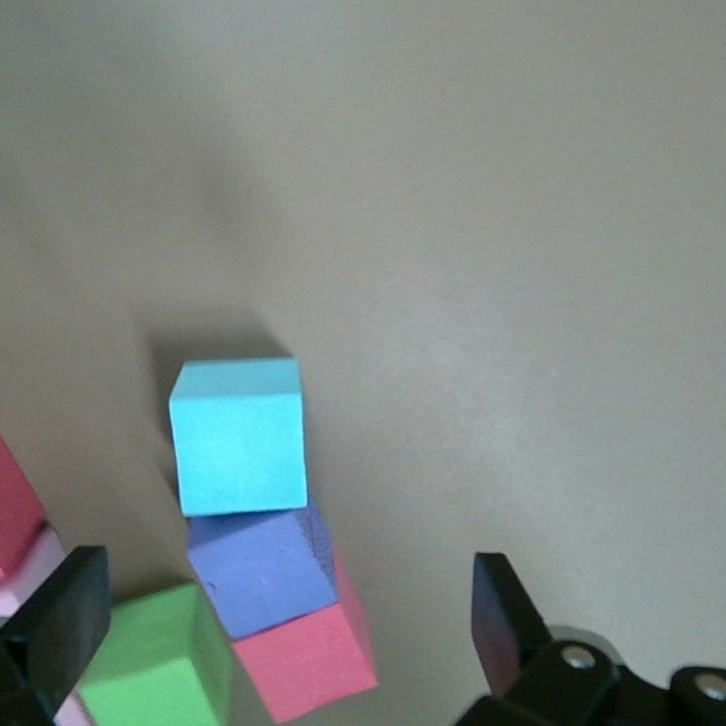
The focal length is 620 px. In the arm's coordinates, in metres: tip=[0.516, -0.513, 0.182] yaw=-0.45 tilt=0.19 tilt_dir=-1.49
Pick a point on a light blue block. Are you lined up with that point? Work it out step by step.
Light blue block: pixel (235, 410)
Spot straight below the gripper: (281, 418)
Gap right in the image ≈ -0.021 m
Gap up in the image ≈ 0.004 m
Image right, in the arm's axes = (cos(yaw), sin(yaw)) = (cos(-0.45), sin(-0.45)) = (0.900, -0.435)
Image up, in the arm's axes = (-sin(yaw), cos(yaw)) = (0.435, 0.900)
Move = gap right × image right + gap up × image up = -0.021 × (0.900, -0.435) + 0.004 × (0.435, 0.900) = (-0.017, 0.013) m
Target = tip + move = (0.516, -0.513) + (-0.017, 0.013) = (0.499, -0.500) m
Length of the move = √((-0.017)² + 0.013²) = 0.021 m
Lined up (within 0.02 m)? 0.021 ≥ 0.02, so no
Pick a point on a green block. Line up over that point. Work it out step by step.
Green block: pixel (160, 669)
Spot straight below the gripper: (281, 418)
Gap right in the image ≈ -0.069 m
Gap up in the image ≈ -0.140 m
Image right, in the arm's axes = (cos(yaw), sin(yaw)) = (cos(-0.45), sin(-0.45)) = (0.900, -0.435)
Image up, in the arm's axes = (-sin(yaw), cos(yaw)) = (0.435, 0.900)
Move = gap right × image right + gap up × image up = -0.069 × (0.900, -0.435) + (-0.140) × (0.435, 0.900) = (-0.123, -0.096) m
Target = tip + move = (0.516, -0.513) + (-0.123, -0.096) = (0.393, -0.609) m
Length of the move = √((-0.123)² + (-0.096)²) = 0.156 m
Lined up to begin with (within 0.02 m)? 0.156 ≥ 0.02, so no
